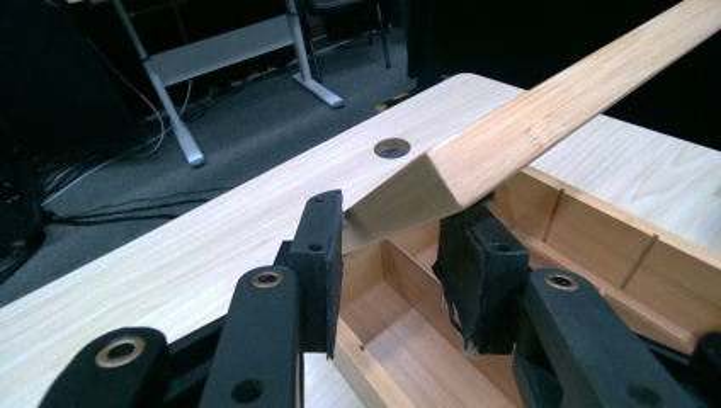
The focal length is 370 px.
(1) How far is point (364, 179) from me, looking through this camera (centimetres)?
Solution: 46.6 cm
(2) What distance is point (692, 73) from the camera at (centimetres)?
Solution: 74.7 cm
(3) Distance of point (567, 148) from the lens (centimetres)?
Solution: 46.0 cm
